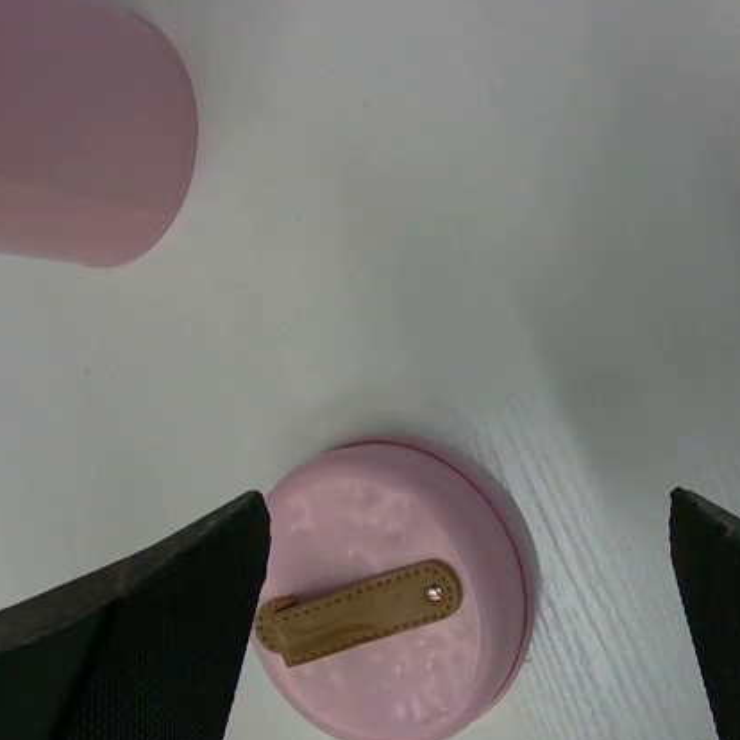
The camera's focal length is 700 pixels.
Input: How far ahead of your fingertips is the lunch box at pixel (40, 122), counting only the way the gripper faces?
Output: About 0.131m
